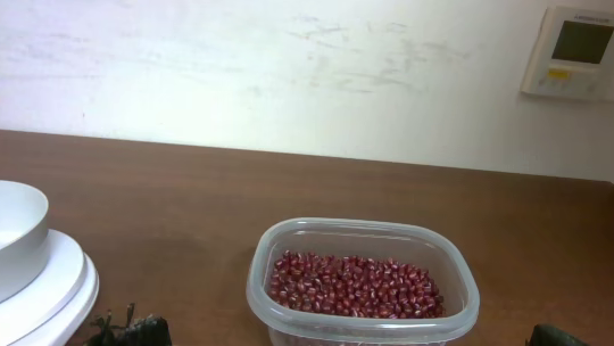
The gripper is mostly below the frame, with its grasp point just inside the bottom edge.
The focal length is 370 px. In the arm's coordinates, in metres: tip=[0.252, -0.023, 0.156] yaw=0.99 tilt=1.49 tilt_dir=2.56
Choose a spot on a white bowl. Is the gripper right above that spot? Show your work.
White bowl: pixel (21, 252)
Where the gripper would land: below the picture
Error right in the picture ≈ -0.211 m
Error up in the picture ≈ 0.127 m
Picture right, in the arm's axes = (cos(yaw), sin(yaw)) = (cos(0.99), sin(0.99)) = (0.549, 0.836)
Picture up, in the arm's axes = (-sin(yaw), cos(yaw)) = (-0.836, 0.549)
Move = error right × picture right + error up × picture up = -0.211 × (0.549, 0.836) + 0.127 × (-0.836, 0.549) = (-0.222, -0.107) m
Goal = tip + move = (0.252, -0.023) + (-0.222, -0.107) = (0.030, -0.130) m
Distance to move = √((-0.222)² + (-0.107)²) = 0.246 m
Lined up (within 0.02 m)? 0.246 ≥ 0.02, so no
